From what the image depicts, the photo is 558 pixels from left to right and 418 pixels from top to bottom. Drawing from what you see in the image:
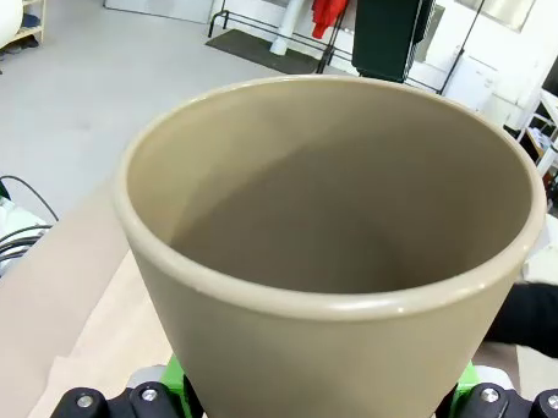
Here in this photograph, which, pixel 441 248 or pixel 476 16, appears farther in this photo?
pixel 476 16

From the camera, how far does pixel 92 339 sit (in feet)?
1.27

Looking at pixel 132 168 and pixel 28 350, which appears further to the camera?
pixel 28 350

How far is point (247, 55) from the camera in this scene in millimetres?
3397

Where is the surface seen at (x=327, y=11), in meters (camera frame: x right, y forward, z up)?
(0.361, 3.232, 1.548)

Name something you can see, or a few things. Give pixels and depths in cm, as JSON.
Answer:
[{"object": "tumbler", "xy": [333, 263], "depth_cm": 14.6}]

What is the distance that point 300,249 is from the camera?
14.4 centimetres

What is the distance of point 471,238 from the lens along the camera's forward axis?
0.10 m

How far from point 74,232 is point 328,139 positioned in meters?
0.44

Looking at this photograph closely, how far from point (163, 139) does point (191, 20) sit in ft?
13.39

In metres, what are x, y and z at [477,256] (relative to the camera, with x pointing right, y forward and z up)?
(0.048, 0.100, -0.012)

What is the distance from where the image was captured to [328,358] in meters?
0.06

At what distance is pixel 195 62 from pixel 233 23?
2.911ft

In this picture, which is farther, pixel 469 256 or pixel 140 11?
pixel 140 11

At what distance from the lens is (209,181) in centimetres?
11.7

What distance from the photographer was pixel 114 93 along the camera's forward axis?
2.45 meters

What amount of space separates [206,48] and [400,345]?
11.699 feet

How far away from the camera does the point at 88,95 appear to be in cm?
236.6
